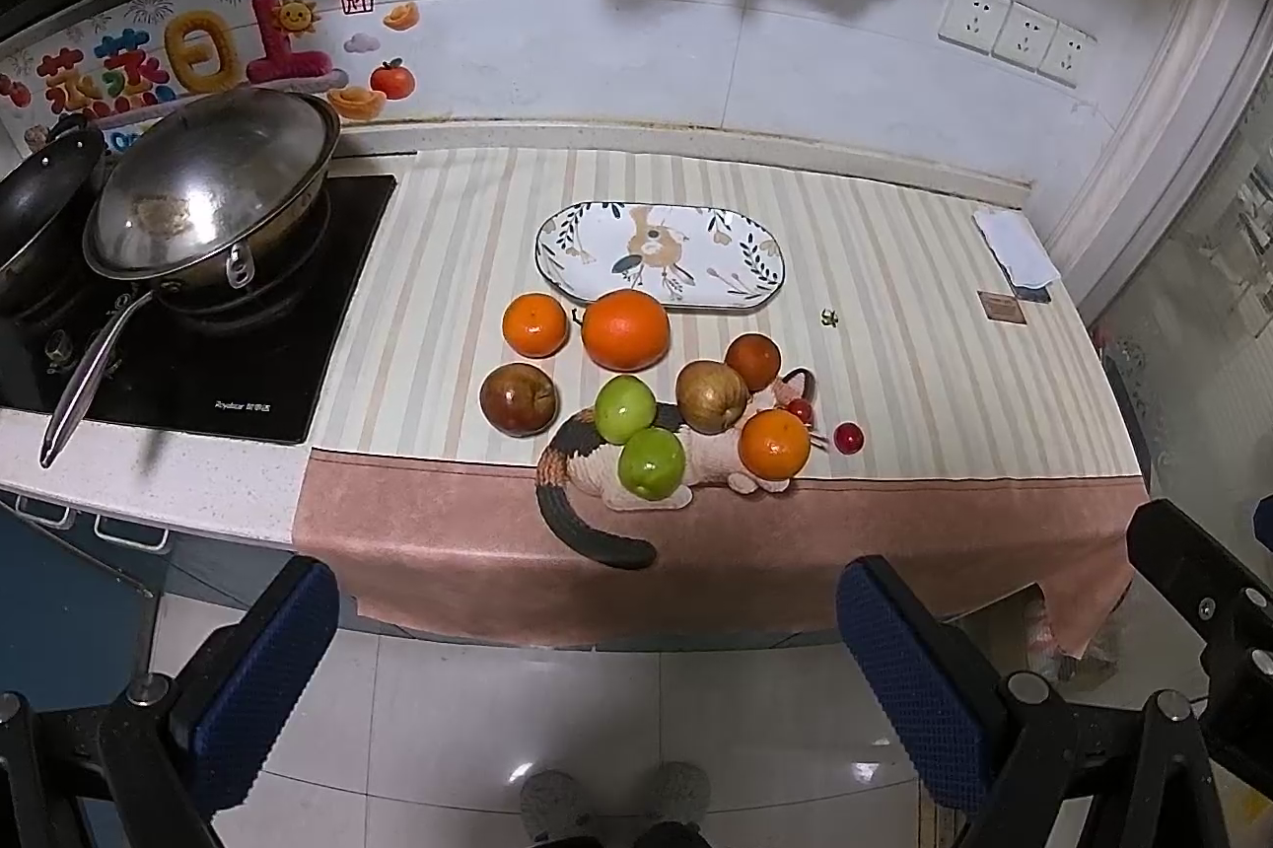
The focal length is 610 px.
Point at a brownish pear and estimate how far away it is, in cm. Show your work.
Pixel: (711, 396)
Opposite edges: (675, 397), (749, 397)
Size in pixels = 749 - 675 = 74 px
Actual size ~ 6.7 cm
Distance from the camera = focal length * actual size / size in pixels = 610 * 6.7 / 74 = 55.2 cm
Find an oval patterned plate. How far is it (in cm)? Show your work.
Pixel: (741, 281)
Opposite edges: (533, 248), (788, 265)
Size in pixels = sqrt((788 - 533)**2 + (265 - 248)**2) = 256 px
Actual size ~ 28.8 cm
Distance from the camera = focal length * actual size / size in pixels = 610 * 28.8 / 256 = 68.6 cm
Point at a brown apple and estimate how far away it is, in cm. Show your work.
Pixel: (519, 399)
Opposite edges: (491, 372), (548, 428)
Size in pixels = sqrt((548 - 491)**2 + (428 - 372)**2) = 80 px
Actual size ~ 7.0 cm
Distance from the camera = focal length * actual size / size in pixels = 610 * 7.0 / 80 = 53.4 cm
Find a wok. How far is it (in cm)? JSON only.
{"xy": [213, 202], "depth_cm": 48.1}
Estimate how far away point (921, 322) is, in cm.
65.0
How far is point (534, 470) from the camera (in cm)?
53.9
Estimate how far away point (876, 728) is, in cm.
106.3
